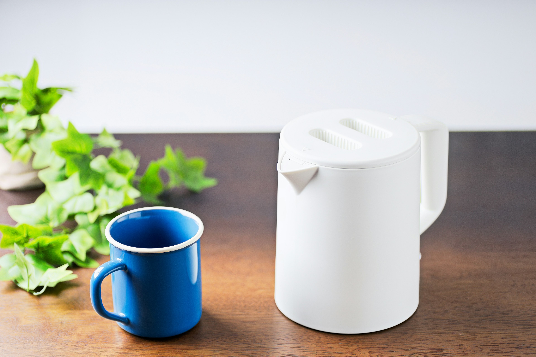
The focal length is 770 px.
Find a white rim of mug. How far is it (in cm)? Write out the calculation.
Location: (155, 250)
Opposite edges: (106, 236), (203, 228)
Size in the image = √((203 − 106)² + (236 − 228)²) = 97 px
Real size ≈ 8.1 cm
Depth = focal length × real size / size in the image = 770 × 8.1 / 97 = 64.3 cm
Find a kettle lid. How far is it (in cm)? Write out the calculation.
Location: (349, 138)
Opposite edges: (280, 137), (419, 140)
Size in the image = √((419 − 280)² + (140 − 137)²) = 139 px
Real size ≈ 12.2 cm
Depth = focal length × real size / size in the image = 770 × 12.2 / 139 = 67.6 cm
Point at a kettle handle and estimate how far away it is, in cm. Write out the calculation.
Location: (432, 166)
Opposite edges: (430, 118), (433, 222)
Size in the image = √((433 − 430)² + (222 − 118)²) = 104 px
Real size ≈ 9.7 cm
Depth = focal length × real size / size in the image = 770 × 9.7 / 104 = 71.8 cm
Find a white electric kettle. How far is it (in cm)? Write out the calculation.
Location: (355, 217)
Opposite edges: (331, 330), (378, 112)
Size in the image = √((378 − 331)² + (330 − 112)²) = 223 px
Real size ≈ 19.3 cm
Depth = focal length × real size / size in the image = 770 × 19.3 / 223 = 66.6 cm
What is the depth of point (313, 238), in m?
0.656
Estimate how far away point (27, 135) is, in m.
0.862
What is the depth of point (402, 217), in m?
0.658
